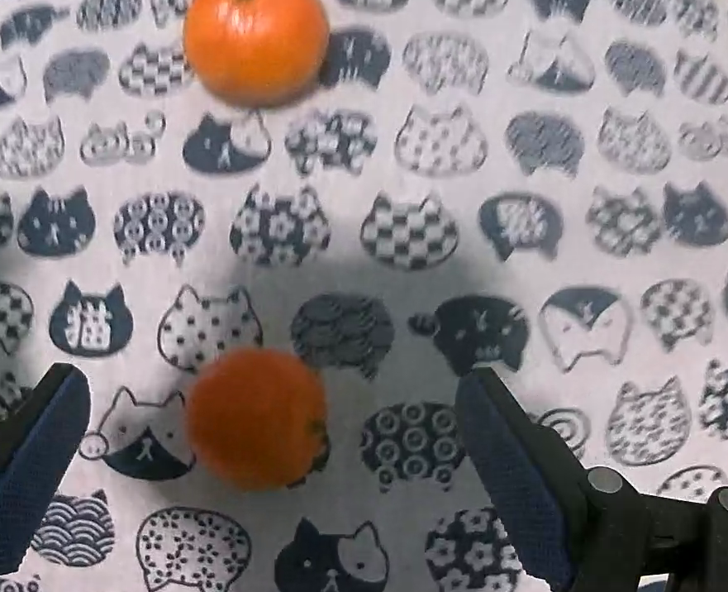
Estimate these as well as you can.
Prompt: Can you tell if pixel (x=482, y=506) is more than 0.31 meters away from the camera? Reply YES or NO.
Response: NO

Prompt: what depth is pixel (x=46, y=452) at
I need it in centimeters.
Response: 8.3 centimeters

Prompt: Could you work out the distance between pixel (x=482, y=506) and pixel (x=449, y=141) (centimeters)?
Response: 15.5 centimeters

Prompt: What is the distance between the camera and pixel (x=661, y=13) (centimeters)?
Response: 23.1 centimeters

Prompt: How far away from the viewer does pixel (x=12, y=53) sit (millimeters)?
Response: 215 millimeters

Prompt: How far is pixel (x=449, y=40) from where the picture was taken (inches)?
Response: 9.2 inches

